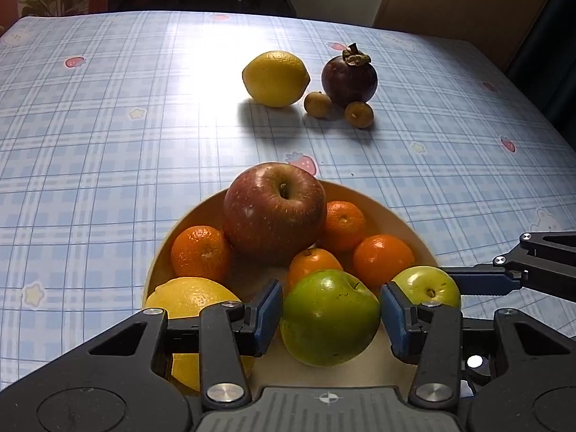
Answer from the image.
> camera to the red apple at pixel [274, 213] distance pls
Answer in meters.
0.191 m
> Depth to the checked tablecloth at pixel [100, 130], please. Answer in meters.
0.263 m
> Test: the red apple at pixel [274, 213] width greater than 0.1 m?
nope
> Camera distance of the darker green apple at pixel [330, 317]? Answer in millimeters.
134 mm
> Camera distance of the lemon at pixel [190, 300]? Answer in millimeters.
153 mm
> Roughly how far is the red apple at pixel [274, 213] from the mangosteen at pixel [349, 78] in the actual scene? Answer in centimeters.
20.2 cm
